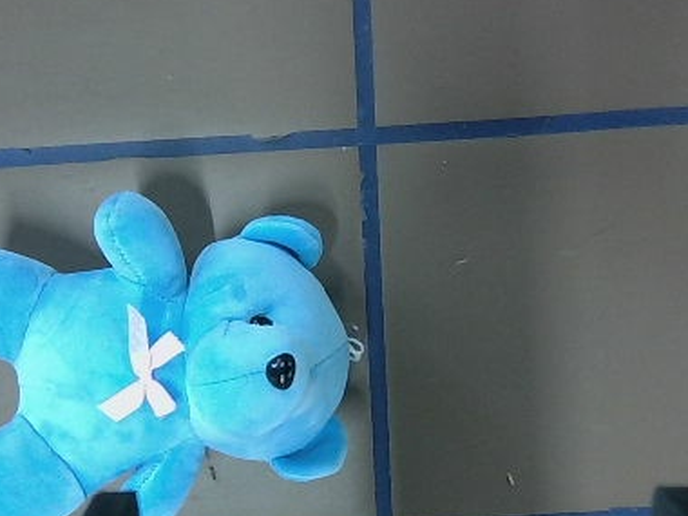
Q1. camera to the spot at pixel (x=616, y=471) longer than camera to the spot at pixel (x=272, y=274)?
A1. Yes

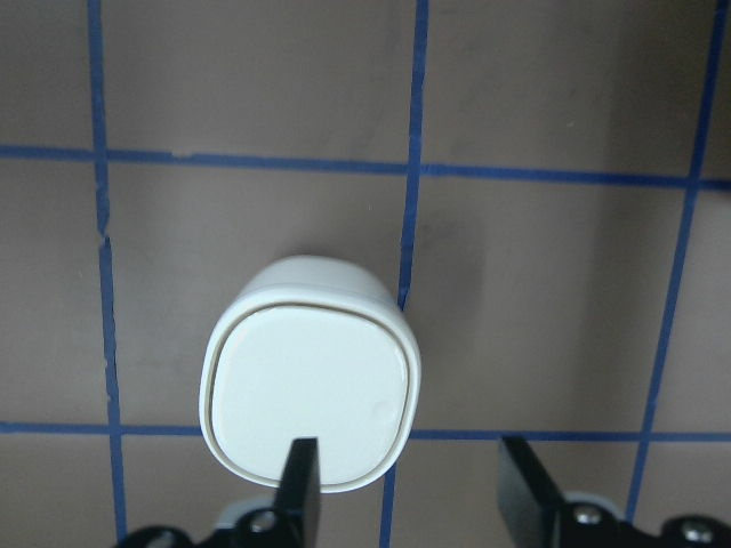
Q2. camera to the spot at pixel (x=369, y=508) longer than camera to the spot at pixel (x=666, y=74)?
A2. Yes

